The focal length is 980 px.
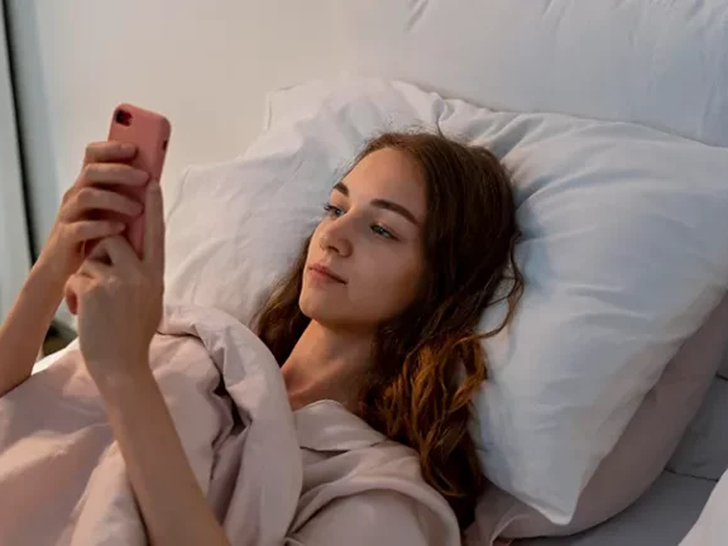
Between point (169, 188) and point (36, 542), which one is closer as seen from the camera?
point (36, 542)

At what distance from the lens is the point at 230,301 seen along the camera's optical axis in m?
1.23

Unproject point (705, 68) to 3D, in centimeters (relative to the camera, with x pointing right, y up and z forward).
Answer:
(35, 21, 102)

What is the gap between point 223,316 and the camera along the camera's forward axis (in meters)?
1.07

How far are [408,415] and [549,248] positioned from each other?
0.23m

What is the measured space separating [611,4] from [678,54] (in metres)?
0.11

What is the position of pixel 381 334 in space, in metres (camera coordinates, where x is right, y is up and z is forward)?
(0.02, -0.07, 1.10)

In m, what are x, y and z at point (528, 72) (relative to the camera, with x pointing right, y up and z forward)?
(0.19, 0.24, 1.16)

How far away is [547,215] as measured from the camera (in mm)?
1043

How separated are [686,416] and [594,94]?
368mm

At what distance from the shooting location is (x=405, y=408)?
1.02 m

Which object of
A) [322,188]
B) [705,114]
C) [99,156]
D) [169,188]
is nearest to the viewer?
[99,156]

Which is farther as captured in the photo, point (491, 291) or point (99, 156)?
point (491, 291)

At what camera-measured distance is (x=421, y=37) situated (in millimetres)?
1264

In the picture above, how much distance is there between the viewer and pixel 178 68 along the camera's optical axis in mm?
1674

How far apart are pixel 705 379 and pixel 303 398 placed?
43 centimetres

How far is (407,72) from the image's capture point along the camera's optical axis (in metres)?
1.30

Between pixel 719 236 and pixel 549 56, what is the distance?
1.01ft

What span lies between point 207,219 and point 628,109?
552mm

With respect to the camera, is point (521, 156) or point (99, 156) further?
point (521, 156)

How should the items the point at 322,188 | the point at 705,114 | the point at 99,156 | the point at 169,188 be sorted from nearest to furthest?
the point at 99,156 → the point at 705,114 → the point at 322,188 → the point at 169,188

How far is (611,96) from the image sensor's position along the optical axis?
42.9 inches

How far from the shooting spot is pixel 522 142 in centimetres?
113
